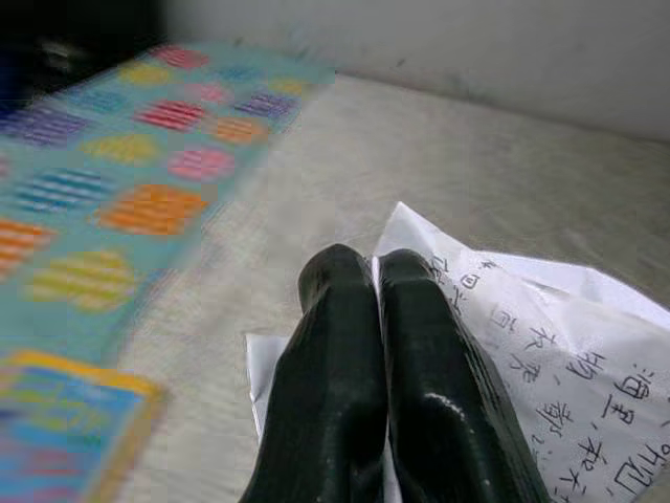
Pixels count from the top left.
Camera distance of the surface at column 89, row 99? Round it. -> 93 cm
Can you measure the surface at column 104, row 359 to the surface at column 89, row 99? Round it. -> 71 cm
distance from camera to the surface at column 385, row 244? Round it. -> 11 cm
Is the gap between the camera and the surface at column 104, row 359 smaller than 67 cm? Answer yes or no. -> yes
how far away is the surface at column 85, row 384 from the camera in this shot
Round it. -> 43 cm
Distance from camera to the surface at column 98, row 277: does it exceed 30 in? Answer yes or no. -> no
